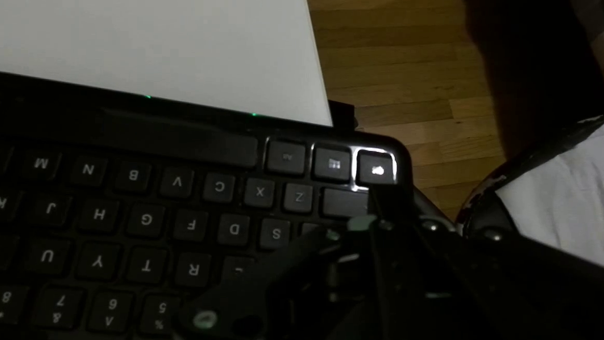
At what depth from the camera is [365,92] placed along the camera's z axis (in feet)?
3.56

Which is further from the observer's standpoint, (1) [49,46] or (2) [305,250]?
(1) [49,46]

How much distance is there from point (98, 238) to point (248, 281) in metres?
0.10

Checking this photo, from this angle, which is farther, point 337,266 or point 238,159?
point 238,159

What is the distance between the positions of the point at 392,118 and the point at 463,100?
0.25 m

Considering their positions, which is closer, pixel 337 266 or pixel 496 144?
pixel 337 266

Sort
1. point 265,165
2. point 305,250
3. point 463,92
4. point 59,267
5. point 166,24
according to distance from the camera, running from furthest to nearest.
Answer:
point 463,92
point 166,24
point 265,165
point 59,267
point 305,250

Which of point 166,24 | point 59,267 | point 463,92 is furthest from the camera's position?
point 463,92

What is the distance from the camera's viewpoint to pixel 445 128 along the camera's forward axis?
3.605 ft

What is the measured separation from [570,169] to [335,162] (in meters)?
0.53

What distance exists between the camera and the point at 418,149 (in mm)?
1068

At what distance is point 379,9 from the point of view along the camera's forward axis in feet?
3.84

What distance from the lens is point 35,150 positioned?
17.2 centimetres

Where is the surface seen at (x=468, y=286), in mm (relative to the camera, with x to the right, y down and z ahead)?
(40, 28, 89)

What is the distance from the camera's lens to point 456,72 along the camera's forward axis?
115.8 centimetres

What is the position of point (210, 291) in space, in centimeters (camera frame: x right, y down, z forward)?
(-2.3, 3.0, 9.5)

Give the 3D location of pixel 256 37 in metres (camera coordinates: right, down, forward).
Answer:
(-0.027, -0.079, 0.229)

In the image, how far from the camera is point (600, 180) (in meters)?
0.55

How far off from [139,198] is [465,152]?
106.7cm

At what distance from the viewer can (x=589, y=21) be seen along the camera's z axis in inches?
33.09

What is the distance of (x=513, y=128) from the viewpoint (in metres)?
1.14

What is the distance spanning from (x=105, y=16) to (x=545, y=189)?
0.59 meters

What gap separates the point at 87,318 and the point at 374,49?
43.37 inches
